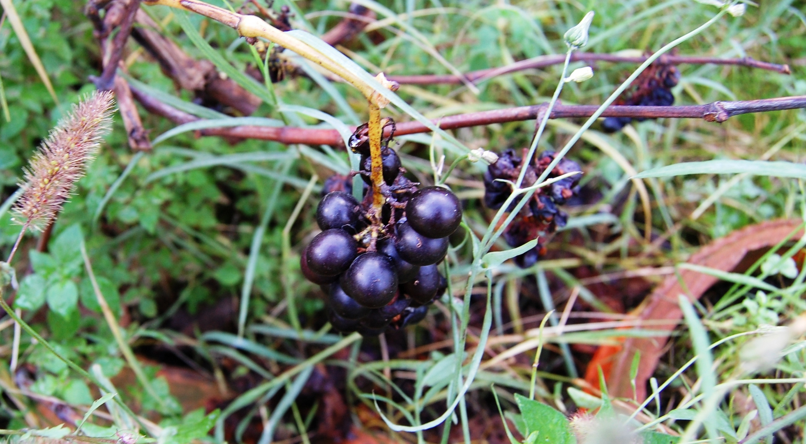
I'd like the distance from the camera to the bristly grass plume.
Answer:
192 mm
I'd like the distance from the camera to the thin green stalk at column 622, row 89.
Answer:
180 mm
I'd like the distance from the camera to the grape cluster at column 380, row 247.
Answer:
179 mm
I'd like the distance from the camera to the dark purple grape at column 371, row 280.
Answer:
166 mm
